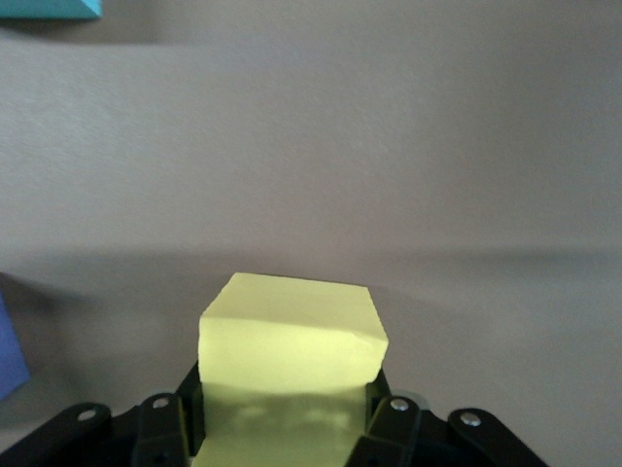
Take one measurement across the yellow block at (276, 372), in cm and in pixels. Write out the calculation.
Actual size ≈ 6.0 cm
Opposite edges: (199, 369), (374, 376)
Size in pixels = sqrt((374 - 199)^2 + (376 - 369)^2) = 175 px
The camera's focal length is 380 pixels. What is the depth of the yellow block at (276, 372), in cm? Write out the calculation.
Depth = focal length * actual size / size in pixels = 380 * 6.0 / 175 = 13.0 cm
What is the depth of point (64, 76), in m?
0.172
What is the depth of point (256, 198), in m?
0.183
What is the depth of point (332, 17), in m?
0.174
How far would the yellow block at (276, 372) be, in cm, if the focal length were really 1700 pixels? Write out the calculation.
Depth = focal length * actual size / size in pixels = 1700 * 6.0 / 175 = 58.3 cm
